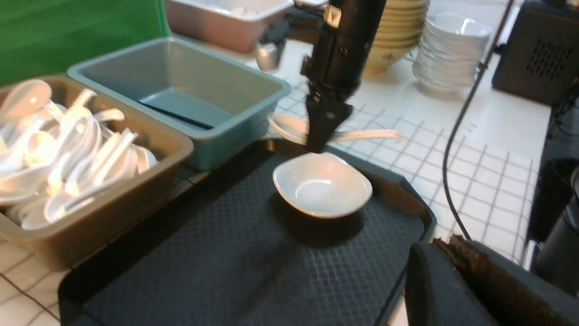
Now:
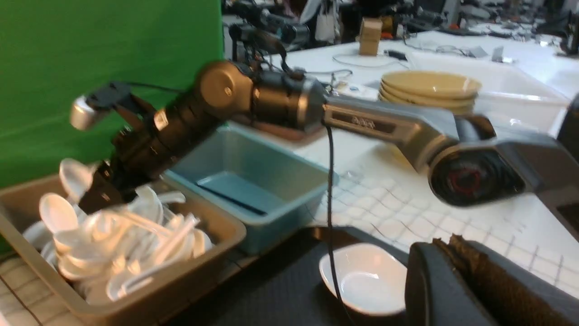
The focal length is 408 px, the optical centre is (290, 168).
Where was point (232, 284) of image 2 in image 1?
[184, 200]
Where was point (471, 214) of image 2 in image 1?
[424, 118]
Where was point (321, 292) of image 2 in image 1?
[276, 201]
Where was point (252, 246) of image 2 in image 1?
[203, 162]
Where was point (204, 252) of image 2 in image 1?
[149, 169]
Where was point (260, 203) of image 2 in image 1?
[208, 118]
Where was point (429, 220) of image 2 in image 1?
[382, 125]
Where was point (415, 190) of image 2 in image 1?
[369, 98]
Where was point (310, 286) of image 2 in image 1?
[264, 197]
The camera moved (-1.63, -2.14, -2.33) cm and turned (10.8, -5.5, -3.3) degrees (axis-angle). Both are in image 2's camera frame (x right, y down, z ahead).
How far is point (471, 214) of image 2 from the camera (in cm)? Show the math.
In image 1: (424, 118)
Lens distortion: small
With the camera's turn undone = (424, 118) rotated by (-10.8, 5.5, 3.3) degrees = (469, 204)
Shift in y = 204 - 214 = -10 px
Pixels from centre = 204 - 168 = 36 px
Depth = (focal length × move down - pixels from centre × move ahead) / shift = (408 × (-2.14) - 36 × (-2.33)) / (-10) = (-873.12 - (-83.88)) / (-10) = -789.24 / (-10) = 78.9 cm
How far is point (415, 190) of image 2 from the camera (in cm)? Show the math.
In image 1: (369, 98)
Lens distortion: small
With the camera's turn undone = (369, 98) rotated by (-10.8, 5.5, 3.3) degrees = (411, 181)
Shift in y = 181 - 190 = -9 px, too small to triangulate
Depth by eye ≈ 89.6 cm
